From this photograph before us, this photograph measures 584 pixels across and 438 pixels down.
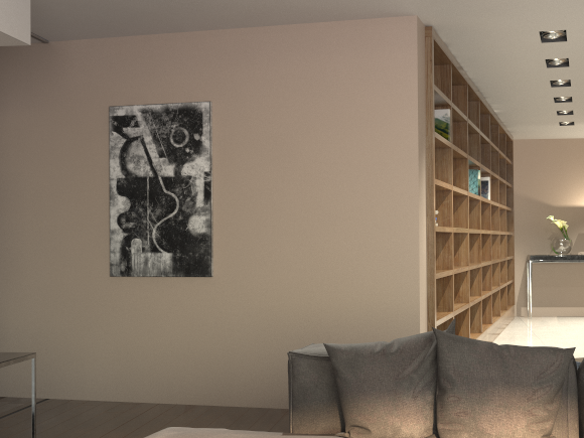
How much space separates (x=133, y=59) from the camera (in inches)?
243

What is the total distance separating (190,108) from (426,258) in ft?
6.09

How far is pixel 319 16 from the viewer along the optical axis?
559cm

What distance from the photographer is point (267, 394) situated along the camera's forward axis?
5.80 m

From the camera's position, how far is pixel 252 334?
19.2 feet

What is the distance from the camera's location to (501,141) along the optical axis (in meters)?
11.0

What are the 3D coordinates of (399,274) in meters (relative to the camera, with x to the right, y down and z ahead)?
(0.67, 0.35, 5.53)

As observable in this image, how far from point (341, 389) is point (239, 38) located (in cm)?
343

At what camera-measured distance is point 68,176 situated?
20.7 feet

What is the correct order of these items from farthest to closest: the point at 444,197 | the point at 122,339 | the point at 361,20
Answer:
1. the point at 444,197
2. the point at 122,339
3. the point at 361,20

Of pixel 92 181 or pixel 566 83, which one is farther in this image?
pixel 566 83

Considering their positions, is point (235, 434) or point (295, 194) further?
point (295, 194)

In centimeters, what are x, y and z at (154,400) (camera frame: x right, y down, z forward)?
(-92, 123, 607)

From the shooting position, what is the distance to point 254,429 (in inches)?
203

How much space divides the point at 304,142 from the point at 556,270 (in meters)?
7.50

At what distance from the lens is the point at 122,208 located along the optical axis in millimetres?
6147

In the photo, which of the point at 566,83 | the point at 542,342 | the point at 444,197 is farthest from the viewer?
the point at 542,342

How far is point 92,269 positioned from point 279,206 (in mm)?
1433

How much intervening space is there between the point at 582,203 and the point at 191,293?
25.6 feet

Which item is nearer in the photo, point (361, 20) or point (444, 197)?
point (361, 20)

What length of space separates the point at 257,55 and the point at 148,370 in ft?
7.33

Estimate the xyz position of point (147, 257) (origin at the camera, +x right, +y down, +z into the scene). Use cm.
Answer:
(-97, 26, 608)

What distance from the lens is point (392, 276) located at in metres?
5.55
